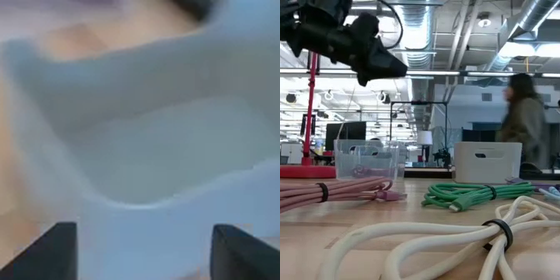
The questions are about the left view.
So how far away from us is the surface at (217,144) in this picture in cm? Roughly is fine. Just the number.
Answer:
36
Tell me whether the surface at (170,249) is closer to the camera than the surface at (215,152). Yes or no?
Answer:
Yes.
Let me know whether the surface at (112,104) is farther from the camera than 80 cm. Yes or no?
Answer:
No.
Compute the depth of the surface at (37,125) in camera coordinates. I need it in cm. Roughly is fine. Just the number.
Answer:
24
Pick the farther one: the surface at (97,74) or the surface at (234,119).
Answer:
surface at (234,119)
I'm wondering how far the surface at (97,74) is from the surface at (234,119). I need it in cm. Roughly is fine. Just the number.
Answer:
11
